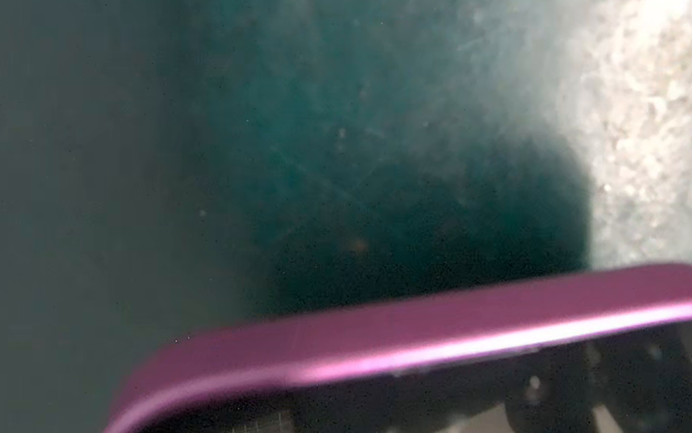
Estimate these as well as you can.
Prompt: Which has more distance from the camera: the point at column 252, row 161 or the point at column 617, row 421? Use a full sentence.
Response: From the camera's viewpoint, the farther of the point at column 617, row 421 and the point at column 252, row 161 is the point at column 252, row 161.

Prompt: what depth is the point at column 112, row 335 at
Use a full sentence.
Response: The scene depth at the point at column 112, row 335 is 0.102m.

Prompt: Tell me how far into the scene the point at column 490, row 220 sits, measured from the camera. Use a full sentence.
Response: The range from the camera to the point at column 490, row 220 is 0.085m.

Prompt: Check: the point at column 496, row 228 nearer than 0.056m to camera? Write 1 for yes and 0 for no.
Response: 0

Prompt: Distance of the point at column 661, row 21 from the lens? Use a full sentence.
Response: Seen from the camera, the point at column 661, row 21 lies at a depth of 0.069m.

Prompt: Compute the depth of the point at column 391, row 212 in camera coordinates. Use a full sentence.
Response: The z-distance from the camera to the point at column 391, row 212 is 0.087m.

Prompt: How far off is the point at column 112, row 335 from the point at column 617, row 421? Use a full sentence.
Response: Measured in 3D, the distance from the point at column 617, row 421 to the point at column 112, row 335 is 0.083m.

